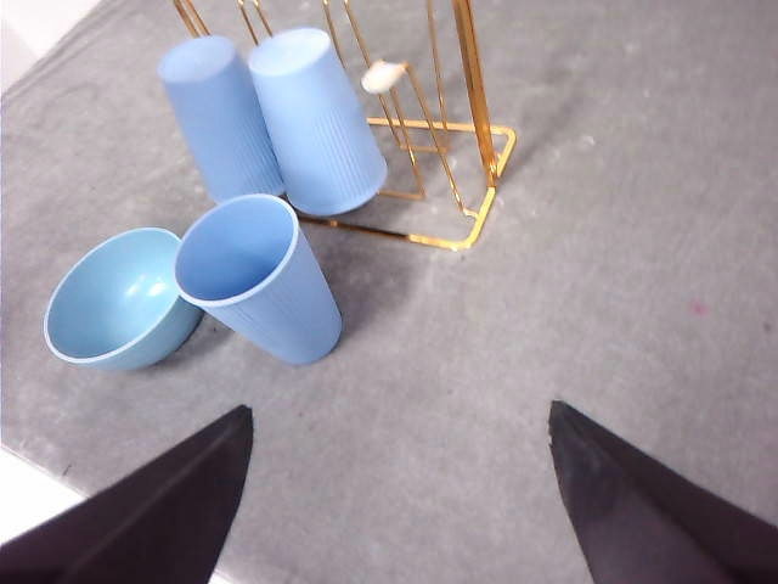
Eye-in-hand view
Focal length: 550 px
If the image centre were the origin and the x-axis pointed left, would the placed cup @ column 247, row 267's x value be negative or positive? positive
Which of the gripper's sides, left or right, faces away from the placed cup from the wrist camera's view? right
